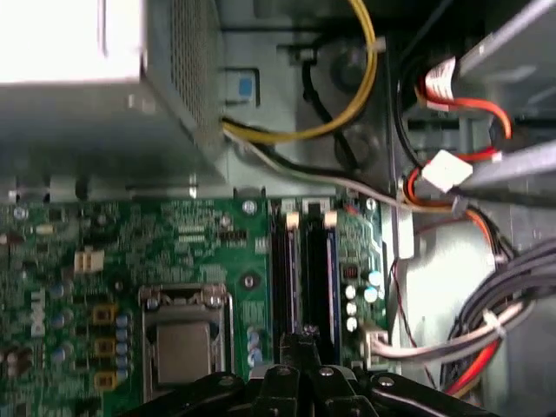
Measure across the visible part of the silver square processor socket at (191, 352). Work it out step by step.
Actual span ≈ 3.0 cm
Edges: (158, 354), (210, 352)
Span in pixels = √((210 - 158)² + (354 - 352)²) = 52 px
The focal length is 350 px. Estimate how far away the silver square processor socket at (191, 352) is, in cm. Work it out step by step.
Distance from the camera = focal length × actual span / span in pixels = 350 × 3.0 / 52 = 20.2 cm
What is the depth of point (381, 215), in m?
0.214
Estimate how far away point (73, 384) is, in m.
0.194
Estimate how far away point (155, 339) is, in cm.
19.2
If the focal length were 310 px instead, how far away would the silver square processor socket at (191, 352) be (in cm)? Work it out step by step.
Distance from the camera = focal length × actual span / span in pixels = 310 × 3.0 / 52 = 17.9 cm
